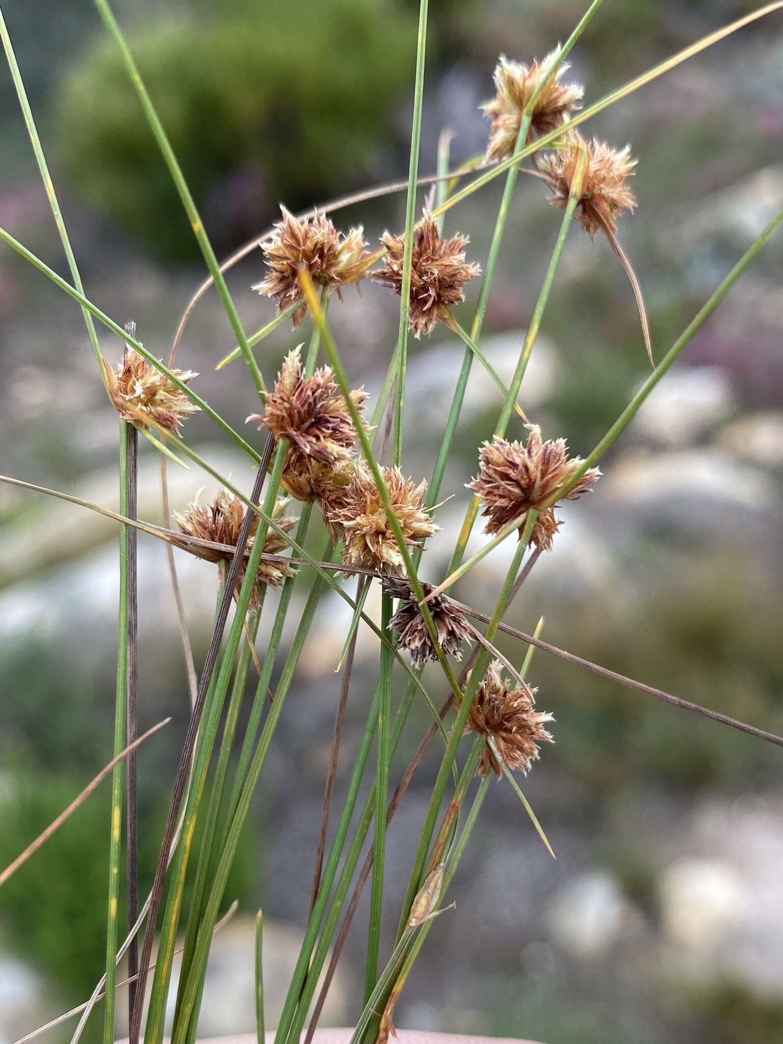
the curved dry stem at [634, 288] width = 1 millimetre
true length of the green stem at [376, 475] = 38 millimetres
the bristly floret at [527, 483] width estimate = 12 millimetres
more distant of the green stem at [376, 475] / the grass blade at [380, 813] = The grass blade
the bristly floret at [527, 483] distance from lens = 116 millimetres
